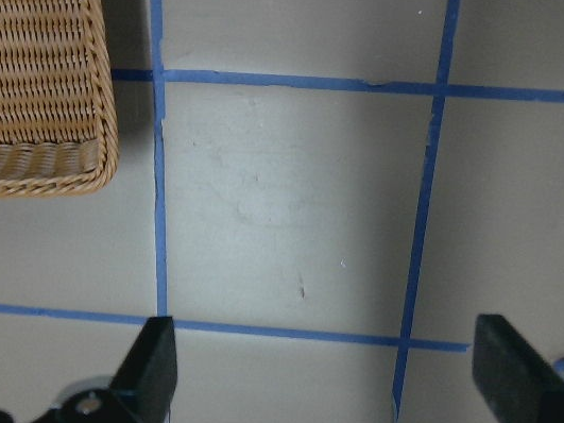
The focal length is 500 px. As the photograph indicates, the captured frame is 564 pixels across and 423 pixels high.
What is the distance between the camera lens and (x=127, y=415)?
0.10m

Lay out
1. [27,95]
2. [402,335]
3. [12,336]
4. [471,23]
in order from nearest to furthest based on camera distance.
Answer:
[471,23] → [27,95] → [402,335] → [12,336]

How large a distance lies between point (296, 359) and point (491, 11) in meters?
0.36

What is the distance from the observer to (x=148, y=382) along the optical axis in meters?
0.12

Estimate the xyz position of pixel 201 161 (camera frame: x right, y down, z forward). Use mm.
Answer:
(-73, -46, 448)

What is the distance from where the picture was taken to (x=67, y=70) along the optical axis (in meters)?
0.42

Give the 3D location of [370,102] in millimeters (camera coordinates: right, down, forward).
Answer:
(75, -93, 420)

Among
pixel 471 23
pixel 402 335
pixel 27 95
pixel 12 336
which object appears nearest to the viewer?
pixel 471 23

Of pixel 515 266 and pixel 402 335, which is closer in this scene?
pixel 515 266

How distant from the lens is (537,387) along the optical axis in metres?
0.11

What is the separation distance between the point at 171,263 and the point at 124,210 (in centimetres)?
6.6

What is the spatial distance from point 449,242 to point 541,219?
0.267 feet

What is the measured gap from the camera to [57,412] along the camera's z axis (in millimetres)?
97

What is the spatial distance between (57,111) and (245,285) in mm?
230

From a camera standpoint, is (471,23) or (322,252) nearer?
(471,23)

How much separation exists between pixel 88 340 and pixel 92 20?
0.32m

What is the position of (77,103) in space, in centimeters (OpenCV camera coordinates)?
(-17.6, -9.3, 42.8)

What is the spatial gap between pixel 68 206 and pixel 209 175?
140 millimetres

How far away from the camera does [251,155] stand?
1.453ft

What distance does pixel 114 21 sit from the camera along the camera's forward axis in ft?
1.37

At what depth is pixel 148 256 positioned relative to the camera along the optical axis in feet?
1.58

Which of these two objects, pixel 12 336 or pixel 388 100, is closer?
pixel 388 100

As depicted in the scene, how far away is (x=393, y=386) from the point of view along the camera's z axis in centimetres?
50.3
